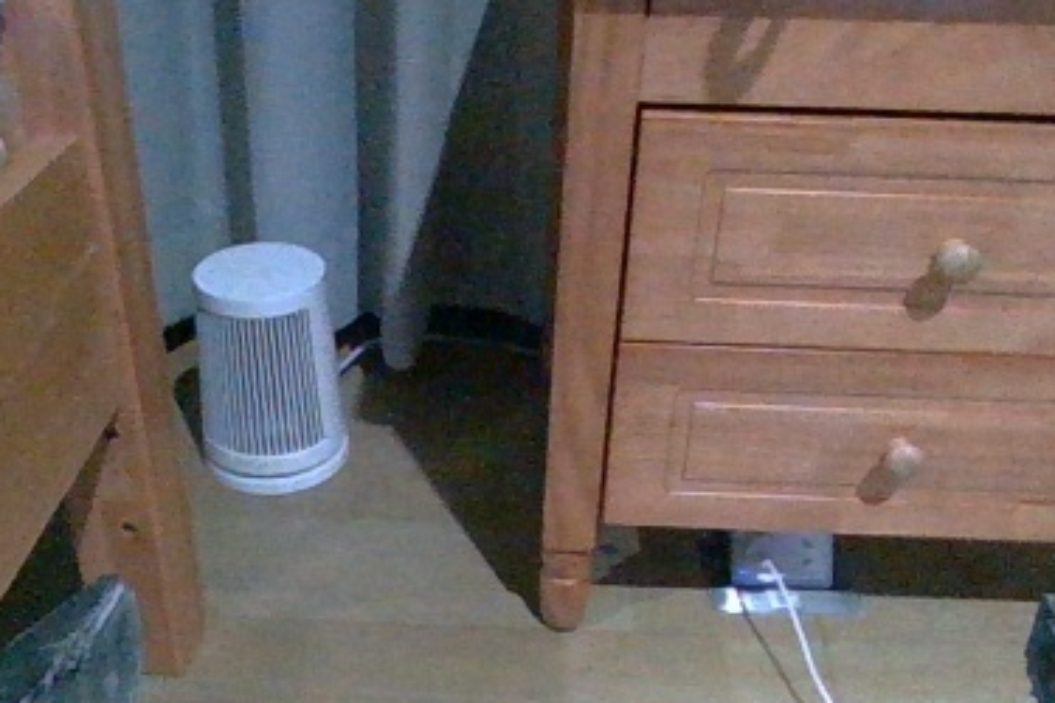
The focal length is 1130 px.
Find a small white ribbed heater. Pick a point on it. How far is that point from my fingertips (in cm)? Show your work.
Where the fingertips would meet: pixel (581, 629), depth ≈ 10.2 cm
Small white ribbed heater: pixel (274, 426), depth ≈ 96.2 cm
Ahead = object depth − fingertip depth = 96.2 − 10.2 = 86.0 cm
Right of the fingertips ≈ -18.7 cm
Down from the fingertips ≈ 0.7 cm
Straight-line distance = √(ahead² + right² + down²) = √(86.0² + (-18.7)² + 0.7²) = 88.0 cm
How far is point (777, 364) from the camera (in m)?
0.714
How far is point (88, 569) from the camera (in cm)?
71.4
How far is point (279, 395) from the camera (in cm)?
94.7
